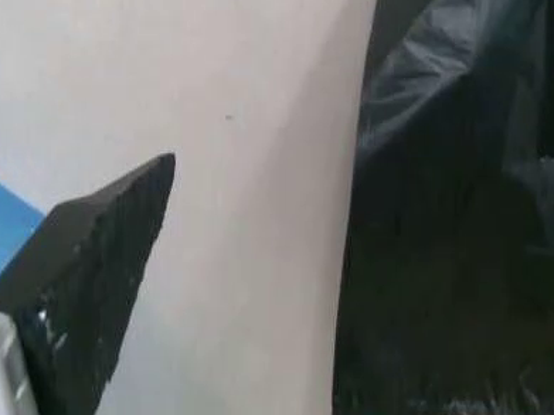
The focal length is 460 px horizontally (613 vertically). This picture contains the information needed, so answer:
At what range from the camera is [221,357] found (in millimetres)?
560

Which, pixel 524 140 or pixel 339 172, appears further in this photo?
pixel 339 172

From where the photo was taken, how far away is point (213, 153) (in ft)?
1.62

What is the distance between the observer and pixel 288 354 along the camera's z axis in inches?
22.21

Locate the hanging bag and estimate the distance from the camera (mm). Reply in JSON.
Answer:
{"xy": [503, 184], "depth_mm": 361}

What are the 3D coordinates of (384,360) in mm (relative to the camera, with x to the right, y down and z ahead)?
(90, 94, 377)

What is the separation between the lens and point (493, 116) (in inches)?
13.85

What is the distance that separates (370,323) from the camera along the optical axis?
1.220 ft

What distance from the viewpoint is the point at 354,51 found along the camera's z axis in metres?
0.47

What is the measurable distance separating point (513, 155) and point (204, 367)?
1.267 feet

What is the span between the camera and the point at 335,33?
18.35 inches

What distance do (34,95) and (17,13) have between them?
60 mm

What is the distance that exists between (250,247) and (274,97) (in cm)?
13.1

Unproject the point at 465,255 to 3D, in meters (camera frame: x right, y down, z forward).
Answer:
(0.157, 0.030, 0.371)

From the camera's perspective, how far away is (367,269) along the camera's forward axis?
36.6cm

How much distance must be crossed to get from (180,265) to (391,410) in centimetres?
26.1

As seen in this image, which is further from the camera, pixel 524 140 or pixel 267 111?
pixel 267 111

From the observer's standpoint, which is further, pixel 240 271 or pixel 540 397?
pixel 240 271
